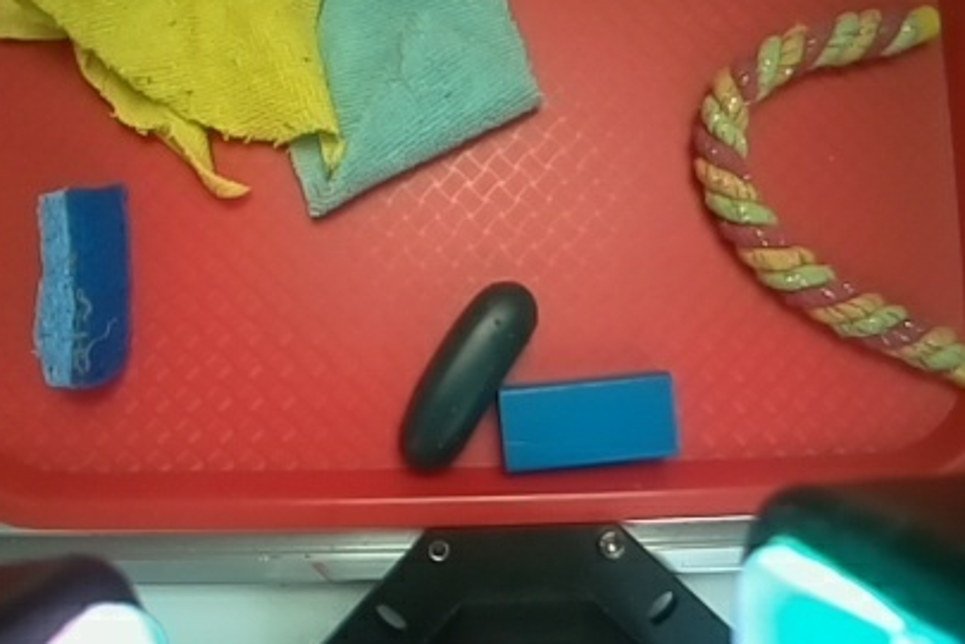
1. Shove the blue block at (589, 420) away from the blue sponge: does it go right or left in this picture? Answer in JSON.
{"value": "right"}
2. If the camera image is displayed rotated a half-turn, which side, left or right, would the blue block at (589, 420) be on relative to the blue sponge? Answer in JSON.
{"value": "left"}
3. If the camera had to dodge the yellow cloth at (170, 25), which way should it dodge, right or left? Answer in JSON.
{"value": "right"}
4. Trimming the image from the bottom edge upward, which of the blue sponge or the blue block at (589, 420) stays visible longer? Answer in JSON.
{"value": "the blue sponge"}
